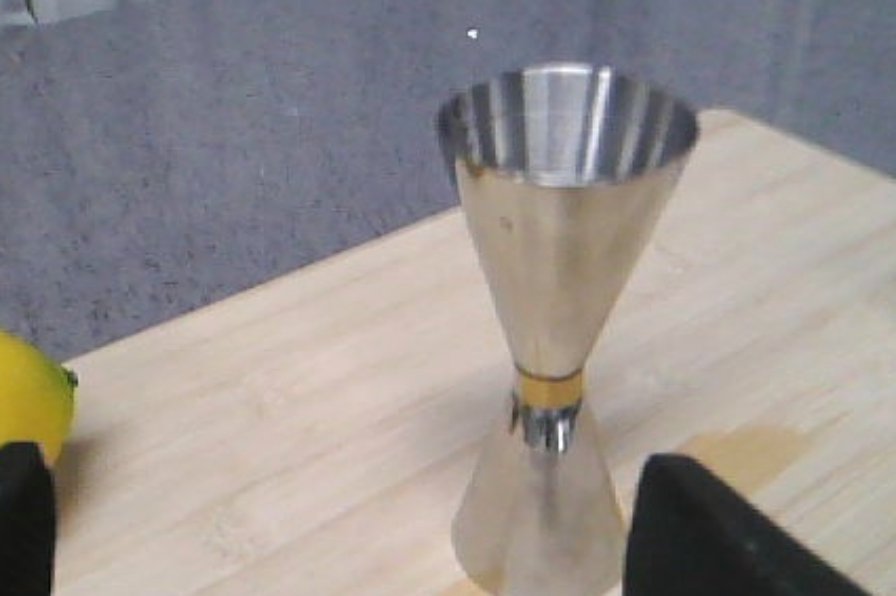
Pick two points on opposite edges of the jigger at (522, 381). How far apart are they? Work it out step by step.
True size ≈ 11.9 cm
Opposite edges: (487, 588), (578, 63)
Size in the image = √((578 − 487)² + (588 − 63)²) = 533 px
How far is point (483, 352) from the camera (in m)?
0.309
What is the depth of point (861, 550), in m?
0.242
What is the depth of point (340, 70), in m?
0.531
